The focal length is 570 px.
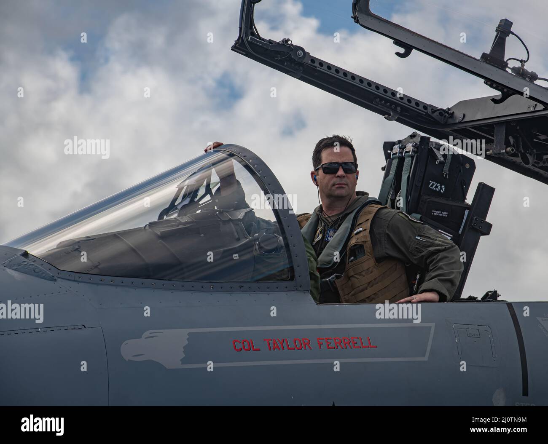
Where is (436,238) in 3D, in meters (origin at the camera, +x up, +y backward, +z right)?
(-0.10, -3.36, 0.96)

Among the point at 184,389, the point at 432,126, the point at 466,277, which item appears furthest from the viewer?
the point at 432,126

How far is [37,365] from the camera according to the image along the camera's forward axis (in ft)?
6.98

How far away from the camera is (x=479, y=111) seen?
193 inches

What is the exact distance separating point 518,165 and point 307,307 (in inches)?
130

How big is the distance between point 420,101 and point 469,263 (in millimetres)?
1586

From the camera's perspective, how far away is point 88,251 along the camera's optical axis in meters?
2.55

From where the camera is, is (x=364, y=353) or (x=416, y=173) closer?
(x=364, y=353)

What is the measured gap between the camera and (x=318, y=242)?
3.94 meters

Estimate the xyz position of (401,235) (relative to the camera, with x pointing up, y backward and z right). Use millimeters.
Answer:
(-79, -3375, 762)

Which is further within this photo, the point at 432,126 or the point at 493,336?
the point at 432,126

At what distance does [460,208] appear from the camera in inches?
178

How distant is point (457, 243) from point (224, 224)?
242cm

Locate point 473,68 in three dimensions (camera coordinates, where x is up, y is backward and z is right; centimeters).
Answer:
(119, -440, 155)

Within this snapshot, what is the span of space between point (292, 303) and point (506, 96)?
2857 millimetres

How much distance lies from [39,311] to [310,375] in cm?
115

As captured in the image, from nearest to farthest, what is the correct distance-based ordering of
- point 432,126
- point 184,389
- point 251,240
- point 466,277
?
point 184,389 < point 251,240 < point 466,277 < point 432,126

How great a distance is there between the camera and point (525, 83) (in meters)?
4.25

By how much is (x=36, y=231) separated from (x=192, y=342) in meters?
1.10

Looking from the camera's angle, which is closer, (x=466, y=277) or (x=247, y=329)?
(x=247, y=329)

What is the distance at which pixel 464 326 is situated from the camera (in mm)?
2820

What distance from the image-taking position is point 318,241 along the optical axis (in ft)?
12.9

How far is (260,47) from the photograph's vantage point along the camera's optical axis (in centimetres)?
479
